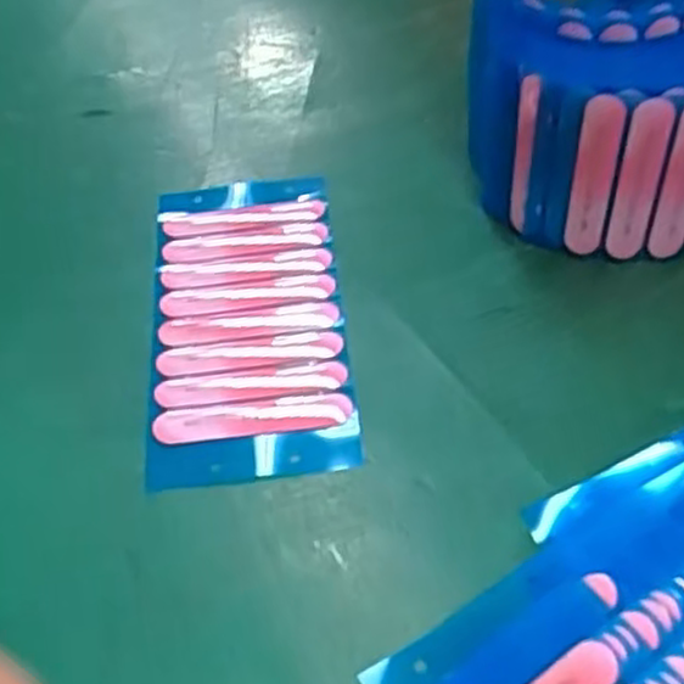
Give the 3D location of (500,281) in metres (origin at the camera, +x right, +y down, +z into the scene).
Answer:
(0.046, -0.017, 0.267)

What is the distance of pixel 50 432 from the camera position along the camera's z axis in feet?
0.780

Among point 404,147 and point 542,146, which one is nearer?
point 542,146

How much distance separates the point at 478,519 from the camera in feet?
0.699

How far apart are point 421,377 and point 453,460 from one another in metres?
0.027

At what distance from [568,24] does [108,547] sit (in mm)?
182

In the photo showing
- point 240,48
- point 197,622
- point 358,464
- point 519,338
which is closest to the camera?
point 197,622

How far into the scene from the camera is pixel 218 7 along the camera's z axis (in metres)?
0.387

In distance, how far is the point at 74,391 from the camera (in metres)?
0.246

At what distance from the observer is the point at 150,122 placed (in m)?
0.338

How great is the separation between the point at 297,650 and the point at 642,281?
0.480ft

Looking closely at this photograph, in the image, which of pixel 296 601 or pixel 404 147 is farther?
pixel 404 147

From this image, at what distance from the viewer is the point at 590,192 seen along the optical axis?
0.253 metres

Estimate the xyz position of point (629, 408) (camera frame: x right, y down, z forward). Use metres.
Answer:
(0.073, 0.017, 0.231)

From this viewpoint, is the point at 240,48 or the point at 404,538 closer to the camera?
the point at 404,538

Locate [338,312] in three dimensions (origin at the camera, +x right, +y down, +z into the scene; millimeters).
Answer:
(-1, -8, 261)

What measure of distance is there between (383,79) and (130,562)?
0.704 feet

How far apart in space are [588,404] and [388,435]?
0.172 ft

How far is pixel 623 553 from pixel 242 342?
0.390 feet

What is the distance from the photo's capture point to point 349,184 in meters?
0.300

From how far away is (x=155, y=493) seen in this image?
22.3 centimetres

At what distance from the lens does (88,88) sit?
355mm

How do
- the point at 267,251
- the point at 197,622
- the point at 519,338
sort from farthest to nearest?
the point at 267,251 → the point at 519,338 → the point at 197,622
